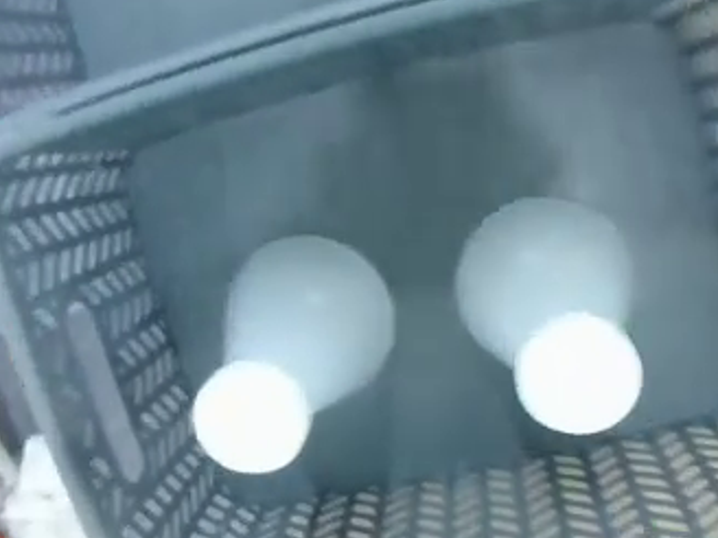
depth order the surface at column 156, row 523 vs the surface at column 346, row 490 - farther = the surface at column 346, row 490
the surface at column 156, row 239 camera distance = 15.7 in
the surface at column 42, row 219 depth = 12.4 in
the surface at column 82, row 5 distance from lens = 14.9 in
camera-to-surface at column 399, row 449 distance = 15.9 in
